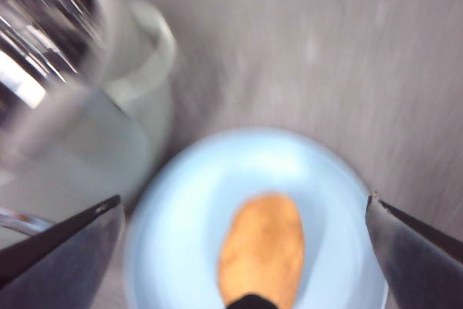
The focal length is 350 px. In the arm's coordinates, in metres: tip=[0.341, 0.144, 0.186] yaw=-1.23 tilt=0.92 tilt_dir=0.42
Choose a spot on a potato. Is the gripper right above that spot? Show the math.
Potato: pixel (261, 254)
Spot straight below the gripper: (261, 265)
Offset right in the picture ≈ 0.000 m
Offset up in the picture ≈ 0.007 m
Picture right, in the arm's axes = (cos(yaw), sin(yaw)) = (cos(-1.23), sin(-1.23)) = (0.334, -0.942)
Picture up, in the arm's axes = (-sin(yaw), cos(yaw)) = (0.942, 0.334)
Move = offset right × picture right + offset up × picture up = 0.000 × (0.334, -0.942) + 0.007 × (0.942, 0.334) = (0.007, 0.002) m
New position = tip + move = (0.341, 0.144) + (0.007, 0.002) = (0.348, 0.146) m
Distance to move = √(0.007² + 0.002²) = 0.007 m
Lined up (within 0.02 m)? 0.007 < 0.02, so yes
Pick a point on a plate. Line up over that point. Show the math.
Plate: pixel (186, 208)
Spot straight below the gripper: (261, 265)
Offset right in the picture ≈ -0.067 m
Offset up in the picture ≈ 0.059 m
Picture right, in the arm's axes = (cos(yaw), sin(yaw)) = (cos(-1.23), sin(-1.23)) = (0.334, -0.942)
Picture up, in the arm's axes = (-sin(yaw), cos(yaw)) = (0.942, 0.334)
Move = offset right × picture right + offset up × picture up = -0.067 × (0.334, -0.942) + 0.059 × (0.942, 0.334) = (0.033, 0.083) m
New position = tip + move = (0.341, 0.144) + (0.033, 0.083) = (0.374, 0.227) m
Distance to move = √(0.033² + 0.083²) = 0.089 m
Lined up already (within 0.02 m)? 0.089 ≥ 0.02, so no
